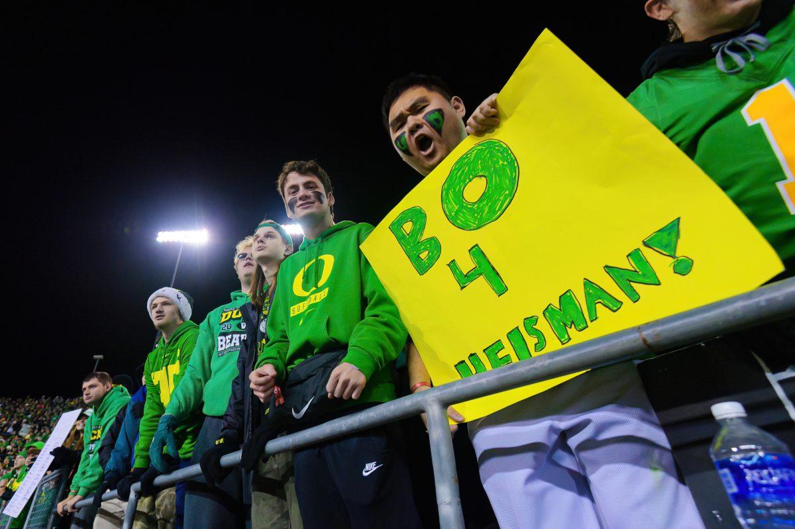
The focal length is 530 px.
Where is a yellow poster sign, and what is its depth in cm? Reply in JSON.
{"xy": [556, 230], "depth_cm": 102.3}
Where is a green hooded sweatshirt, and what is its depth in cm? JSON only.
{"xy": [334, 311], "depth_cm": 154.5}
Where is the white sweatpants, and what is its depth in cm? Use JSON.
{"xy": [582, 459], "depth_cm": 97.6}
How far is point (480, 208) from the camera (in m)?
1.148
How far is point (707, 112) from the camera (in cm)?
102.6
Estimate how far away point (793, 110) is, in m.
0.932
